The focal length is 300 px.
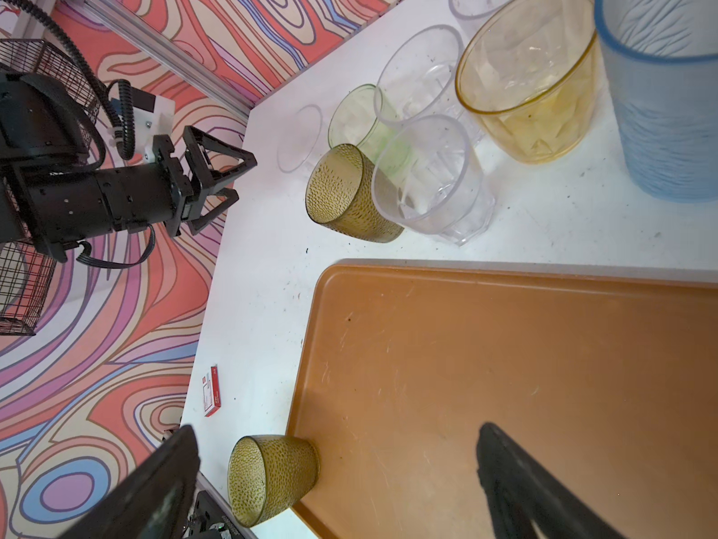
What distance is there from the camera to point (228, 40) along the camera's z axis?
1.910ft

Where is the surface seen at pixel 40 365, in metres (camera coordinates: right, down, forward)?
(-0.543, 0.153, 0.463)

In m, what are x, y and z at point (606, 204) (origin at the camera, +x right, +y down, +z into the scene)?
(0.179, -0.045, 0.238)

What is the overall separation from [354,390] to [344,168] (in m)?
0.22

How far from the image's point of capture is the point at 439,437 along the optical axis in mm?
266

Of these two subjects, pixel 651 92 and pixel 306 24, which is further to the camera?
pixel 306 24

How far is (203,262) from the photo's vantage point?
26.51 inches

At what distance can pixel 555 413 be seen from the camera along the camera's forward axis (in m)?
0.22

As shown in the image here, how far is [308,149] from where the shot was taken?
50.5cm

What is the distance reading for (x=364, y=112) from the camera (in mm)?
345

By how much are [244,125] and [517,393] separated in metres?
0.79

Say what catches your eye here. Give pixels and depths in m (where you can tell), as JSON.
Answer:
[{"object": "pale blue glass", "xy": [687, 107]}, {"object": "small red card", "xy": [212, 391], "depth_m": 0.508}]

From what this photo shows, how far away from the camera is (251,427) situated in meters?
0.43

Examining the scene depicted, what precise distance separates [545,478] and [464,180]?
17.7 centimetres

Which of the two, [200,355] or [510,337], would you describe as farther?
[200,355]

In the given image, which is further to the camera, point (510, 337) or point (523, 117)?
point (510, 337)

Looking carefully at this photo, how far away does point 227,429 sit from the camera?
1.531 feet

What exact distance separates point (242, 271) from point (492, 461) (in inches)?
20.97
